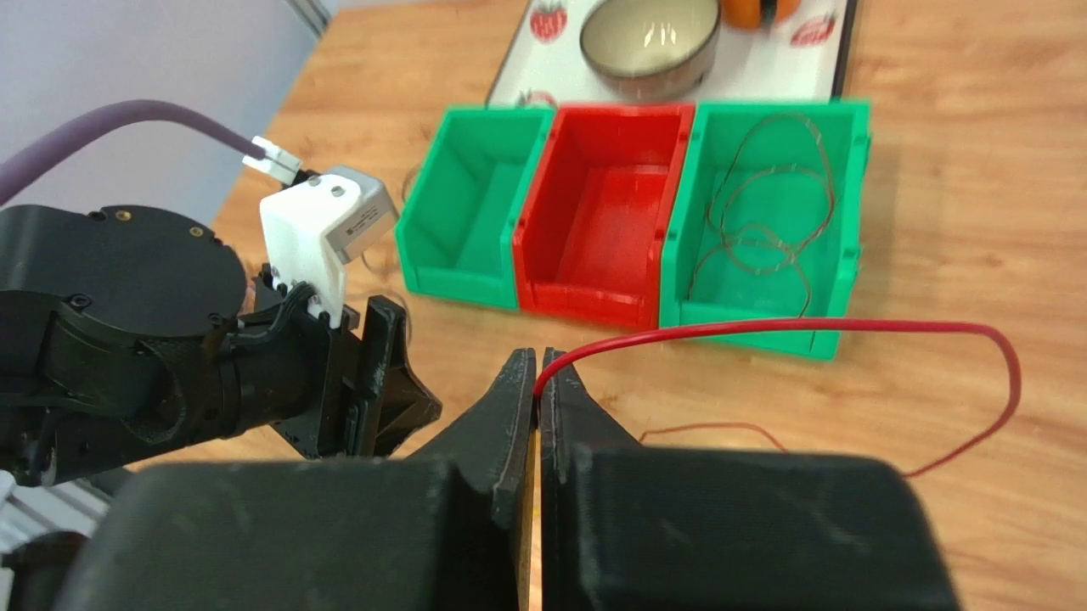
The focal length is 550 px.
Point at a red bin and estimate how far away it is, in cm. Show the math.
Position in the image: (606, 223)
Opposite edges: (578, 321), (615, 107)
Span in pixels = √((615 − 578)² + (321 − 107)²) = 217 px
Actual span ≈ 18.3 cm
Depth = focal length × actual span ÷ span in pixels = 550 × 18.3 ÷ 217 = 46.4 cm
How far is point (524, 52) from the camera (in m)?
0.642
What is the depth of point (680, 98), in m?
0.534
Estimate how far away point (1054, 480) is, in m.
0.323
